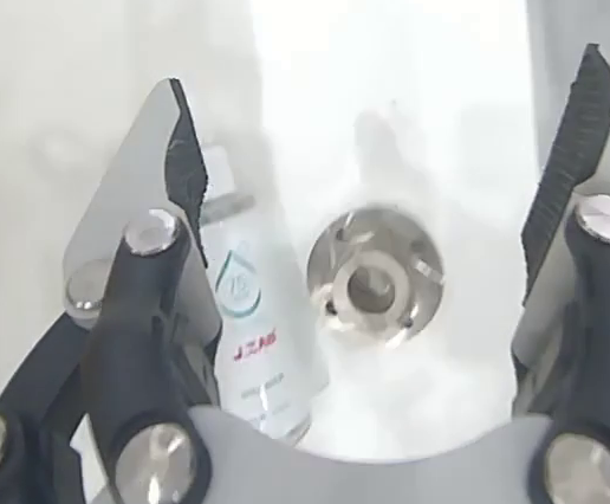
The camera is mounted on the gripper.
- Work out how far the spot at pixel (556,478) is from the camera's viewpoint.
- ~6.2cm.
- From the camera, how far is the spot at pixel (594,218)?
- ~8.3cm.
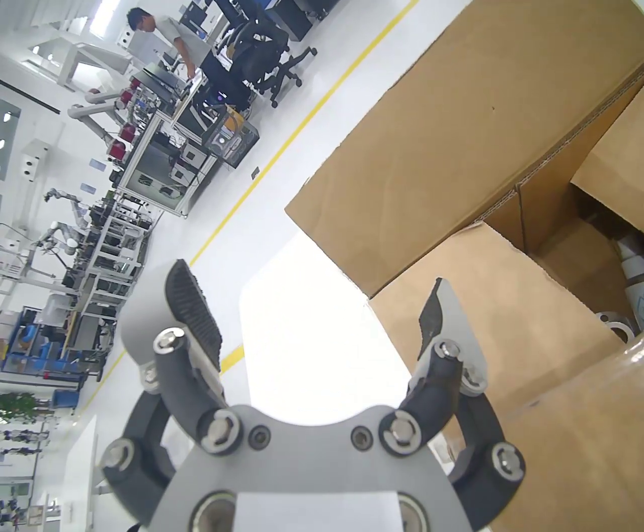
- Work out how far the spot at pixel (169,156) is from the camera's viewpoint.
- ~312.1cm.
- From the camera, how far is the spot at pixel (194,242)?
- ~281.4cm.
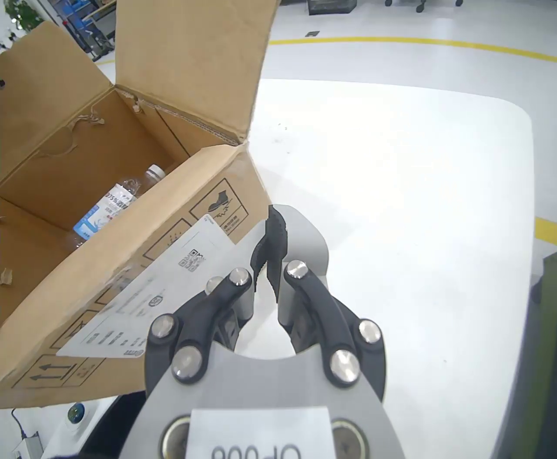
- Work out how far the white label seen at (144,291) is from the camera's viewpoint.
- ~14.4cm.
- From the camera, how far is the spot at pixel (366,410)?
- ~4.9cm.
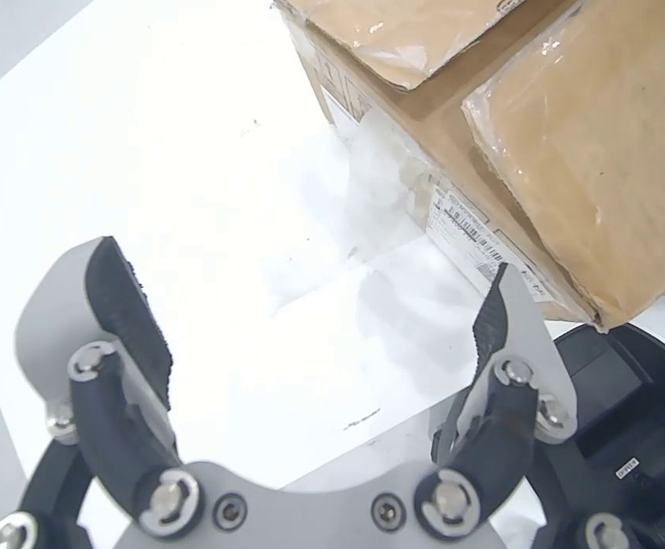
- Work out how far the spot at pixel (217,85) is from the camera's viewpoint.
- ~37.9cm.
- From the camera, how far is the spot at pixel (361,46)?
- ~18.5cm.
